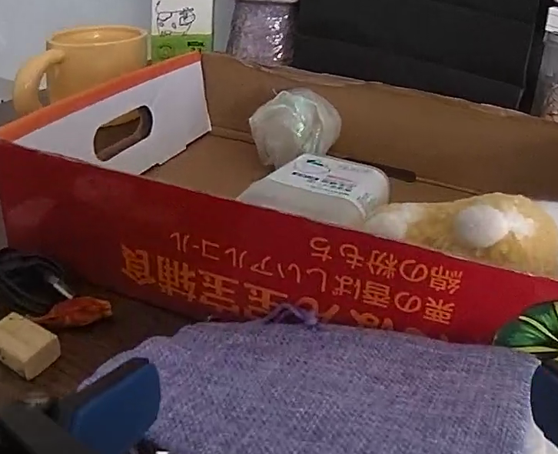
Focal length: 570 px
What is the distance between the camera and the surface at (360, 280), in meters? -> Looking through the camera, the surface at (360, 280) is about 0.216 m away.
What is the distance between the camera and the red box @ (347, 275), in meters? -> Looking through the camera, the red box @ (347, 275) is about 0.218 m away.
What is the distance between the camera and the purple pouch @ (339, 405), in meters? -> Looking through the camera, the purple pouch @ (339, 405) is about 0.170 m away.
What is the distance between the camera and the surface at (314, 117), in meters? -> Looking through the camera, the surface at (314, 117) is about 0.391 m away.
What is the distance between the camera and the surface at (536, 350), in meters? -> Looking through the camera, the surface at (536, 350) is about 0.201 m away.
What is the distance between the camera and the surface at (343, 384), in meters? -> Looking through the camera, the surface at (343, 384) is about 0.182 m away.
